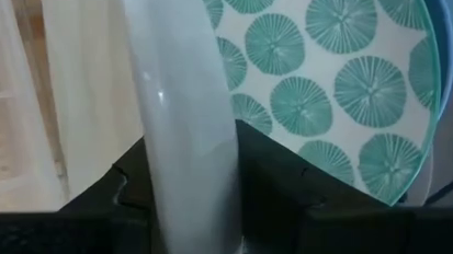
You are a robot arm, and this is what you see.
**How much should the hand move in the plane normal to the approach direction to point right at the teal-patterned plate at (296, 21) (centimeters)? Leave out the unit. Count right and down as positive.**
(4.8, -1.9)

**Along the gripper's pointing direction, how far is the fingertip plane from the teal-patterned plate at (296, 21) (centimeters)? Leave out the unit.**
7.7

